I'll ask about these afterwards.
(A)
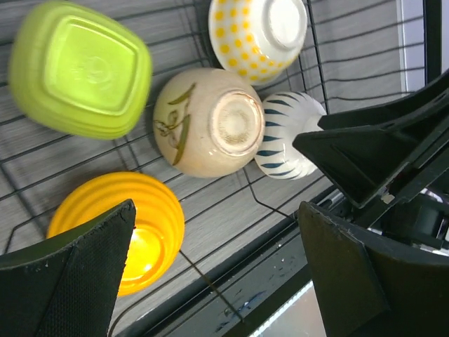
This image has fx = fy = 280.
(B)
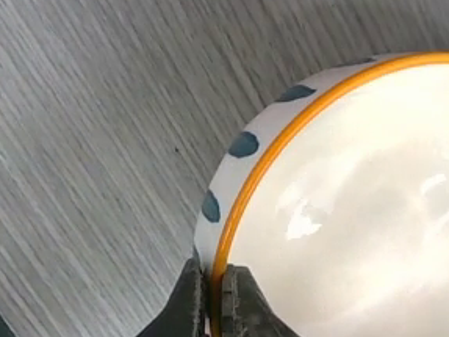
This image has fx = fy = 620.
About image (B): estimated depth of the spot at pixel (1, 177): 21 centimetres
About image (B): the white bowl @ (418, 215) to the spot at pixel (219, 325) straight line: 8 centimetres
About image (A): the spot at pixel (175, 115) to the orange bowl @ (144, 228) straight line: 10 centimetres
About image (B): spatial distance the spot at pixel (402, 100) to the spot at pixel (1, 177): 13 centimetres
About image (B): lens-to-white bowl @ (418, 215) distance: 19 centimetres
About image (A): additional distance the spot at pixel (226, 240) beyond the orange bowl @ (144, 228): 14 centimetres
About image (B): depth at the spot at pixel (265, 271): 19 centimetres
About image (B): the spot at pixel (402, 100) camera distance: 17 centimetres
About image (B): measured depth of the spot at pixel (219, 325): 14 centimetres
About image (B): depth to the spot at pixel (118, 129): 21 centimetres
